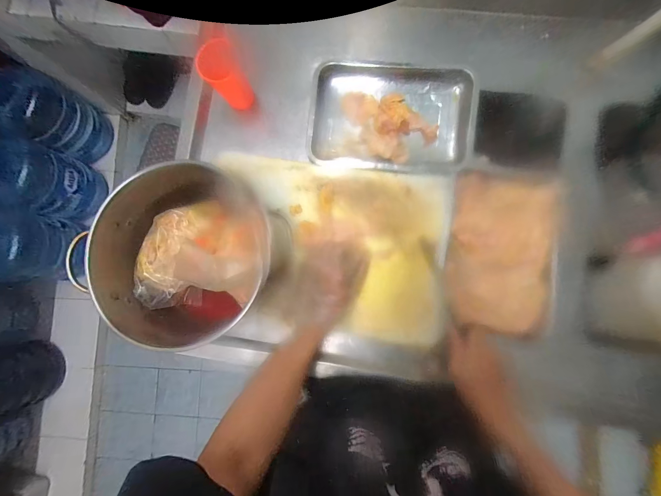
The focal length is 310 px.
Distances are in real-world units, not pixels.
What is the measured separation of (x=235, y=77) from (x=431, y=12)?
1.239ft

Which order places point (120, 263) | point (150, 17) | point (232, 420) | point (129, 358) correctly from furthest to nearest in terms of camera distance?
point (129, 358) > point (150, 17) > point (120, 263) > point (232, 420)

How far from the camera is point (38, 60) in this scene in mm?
1094

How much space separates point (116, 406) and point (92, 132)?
1192 mm

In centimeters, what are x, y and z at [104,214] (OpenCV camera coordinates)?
(-30.9, -4.5, 42.8)

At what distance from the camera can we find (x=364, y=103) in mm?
598

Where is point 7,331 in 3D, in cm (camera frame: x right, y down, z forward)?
(-120.7, 31.2, 116.8)

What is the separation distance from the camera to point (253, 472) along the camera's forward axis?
0.34 meters

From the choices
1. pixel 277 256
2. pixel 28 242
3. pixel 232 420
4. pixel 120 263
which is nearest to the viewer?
pixel 232 420

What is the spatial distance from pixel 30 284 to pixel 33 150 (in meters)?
0.50

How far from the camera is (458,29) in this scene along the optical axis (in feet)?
1.91

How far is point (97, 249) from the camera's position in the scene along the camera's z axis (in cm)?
42.8

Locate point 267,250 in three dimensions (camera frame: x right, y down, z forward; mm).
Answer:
(-116, 5, 578)

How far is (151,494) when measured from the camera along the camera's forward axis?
24.4 cm

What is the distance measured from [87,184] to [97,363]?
774 millimetres

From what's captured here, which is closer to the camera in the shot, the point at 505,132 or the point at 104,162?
the point at 505,132

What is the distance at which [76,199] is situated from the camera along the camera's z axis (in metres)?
1.26

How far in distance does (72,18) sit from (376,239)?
1040 millimetres

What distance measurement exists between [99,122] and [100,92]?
0.408ft

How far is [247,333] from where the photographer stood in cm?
58.1

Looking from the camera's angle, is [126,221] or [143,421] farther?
[143,421]

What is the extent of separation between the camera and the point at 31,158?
1.09m

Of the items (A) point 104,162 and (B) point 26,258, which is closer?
(B) point 26,258
